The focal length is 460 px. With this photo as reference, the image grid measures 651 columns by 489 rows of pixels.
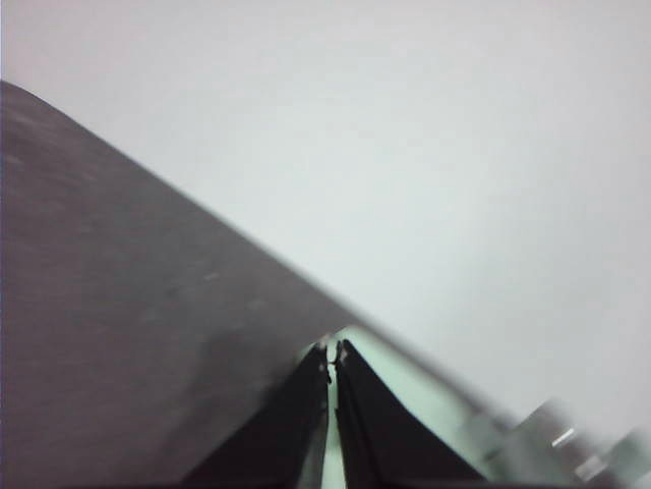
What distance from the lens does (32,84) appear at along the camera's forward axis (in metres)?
0.654

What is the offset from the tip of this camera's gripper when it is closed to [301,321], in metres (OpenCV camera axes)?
(-0.043, 0.072, 0.492)

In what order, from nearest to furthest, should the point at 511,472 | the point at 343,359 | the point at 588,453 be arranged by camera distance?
1. the point at 343,359
2. the point at 511,472
3. the point at 588,453

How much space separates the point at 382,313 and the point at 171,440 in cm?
52.9

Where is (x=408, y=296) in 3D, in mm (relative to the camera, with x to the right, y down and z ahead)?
(131, 90, 802)

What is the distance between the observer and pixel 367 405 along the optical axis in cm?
8.7

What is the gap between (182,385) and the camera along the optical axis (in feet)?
1.212

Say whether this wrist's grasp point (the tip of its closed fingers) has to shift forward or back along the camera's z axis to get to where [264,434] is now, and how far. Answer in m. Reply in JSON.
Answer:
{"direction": "back", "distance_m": 0.044}

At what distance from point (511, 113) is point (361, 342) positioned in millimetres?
475

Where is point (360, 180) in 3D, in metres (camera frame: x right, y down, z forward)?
(0.044, -0.102, 0.735)

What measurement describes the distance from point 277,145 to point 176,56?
0.607 feet

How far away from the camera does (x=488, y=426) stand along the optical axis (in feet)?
1.299

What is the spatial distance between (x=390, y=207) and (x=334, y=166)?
0.372 ft

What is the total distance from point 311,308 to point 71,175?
0.348 meters

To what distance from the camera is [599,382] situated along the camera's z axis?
0.887 meters

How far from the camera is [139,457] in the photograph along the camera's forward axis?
0.957 ft

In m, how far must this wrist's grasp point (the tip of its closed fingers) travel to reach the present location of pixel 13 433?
0.228

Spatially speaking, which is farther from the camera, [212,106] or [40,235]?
[212,106]

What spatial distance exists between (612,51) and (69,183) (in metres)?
0.773

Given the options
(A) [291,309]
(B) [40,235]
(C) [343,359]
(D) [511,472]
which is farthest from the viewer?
(A) [291,309]

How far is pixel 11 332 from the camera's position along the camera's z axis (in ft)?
0.993

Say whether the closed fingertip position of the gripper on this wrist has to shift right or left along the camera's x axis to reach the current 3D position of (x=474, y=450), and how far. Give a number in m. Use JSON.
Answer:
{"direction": "right", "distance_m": 0.121}

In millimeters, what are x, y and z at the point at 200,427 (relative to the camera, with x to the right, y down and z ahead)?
(-99, 136, 346)

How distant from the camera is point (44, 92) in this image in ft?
2.159

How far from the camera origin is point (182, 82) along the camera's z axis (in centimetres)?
67.1

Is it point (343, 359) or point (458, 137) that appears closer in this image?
point (343, 359)

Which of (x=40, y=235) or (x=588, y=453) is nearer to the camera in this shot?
(x=40, y=235)
